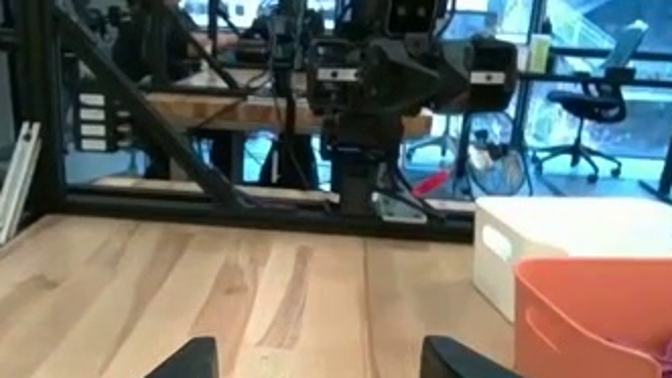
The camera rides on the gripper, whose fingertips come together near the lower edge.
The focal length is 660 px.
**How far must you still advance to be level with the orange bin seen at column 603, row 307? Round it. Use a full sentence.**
The forward offset of the orange bin seen at column 603, row 307 from the gripper's fingertips along the gripper's axis is 0.35 metres.

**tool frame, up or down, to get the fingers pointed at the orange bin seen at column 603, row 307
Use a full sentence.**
In the tool frame, pointing straight at the orange bin seen at column 603, row 307 requires the gripper to move down.

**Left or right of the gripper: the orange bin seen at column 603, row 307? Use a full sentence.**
To bring the tool in line with the orange bin seen at column 603, row 307, nudge it right.

